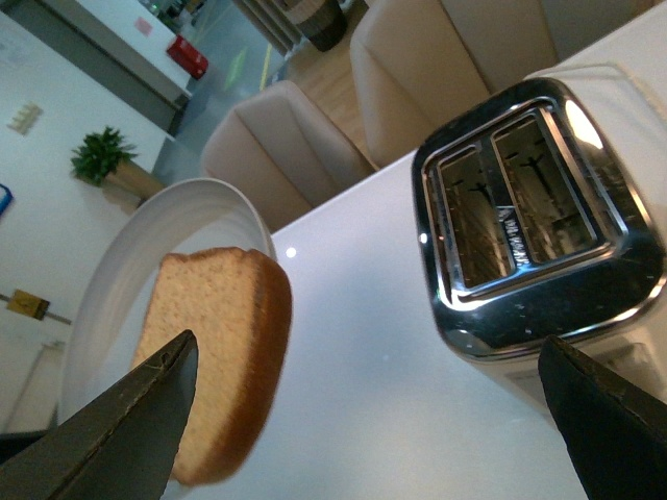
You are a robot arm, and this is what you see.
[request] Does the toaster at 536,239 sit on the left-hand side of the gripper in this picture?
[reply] No.
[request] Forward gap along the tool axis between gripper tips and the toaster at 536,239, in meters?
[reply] 0.190 meters.
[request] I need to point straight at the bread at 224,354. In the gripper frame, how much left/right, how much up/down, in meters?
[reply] Left: 0.055 meters, down: 0.056 meters.
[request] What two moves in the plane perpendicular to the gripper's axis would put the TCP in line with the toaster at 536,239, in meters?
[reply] Right: 0.139 meters, down: 0.071 meters.
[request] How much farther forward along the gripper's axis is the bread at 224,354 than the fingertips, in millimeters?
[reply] 57 millimeters.
